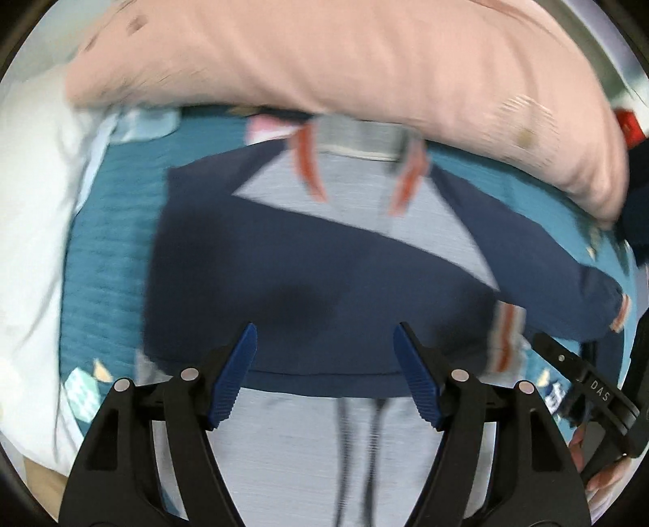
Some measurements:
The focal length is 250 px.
farther from viewpoint the surface at (x=267, y=416) vs the long pink pillow seen at (x=345, y=61):
the surface at (x=267, y=416)
farther from viewpoint the surface at (x=489, y=270) vs the grey zip jacket seen at (x=325, y=446):
the surface at (x=489, y=270)
farther from viewpoint the surface at (x=410, y=194) vs the surface at (x=409, y=374):
the surface at (x=410, y=194)
the surface at (x=378, y=455) camera depth:
0.21 meters
3D dist the long pink pillow seen at (x=345, y=61) to the surface at (x=409, y=374):
0.25 meters
camera depth of the surface at (x=330, y=350):
0.22 meters
the surface at (x=489, y=270) distance from the grey zip jacket seen at (x=325, y=446):
0.29 meters
distance camera to the surface at (x=280, y=468):
0.19 meters
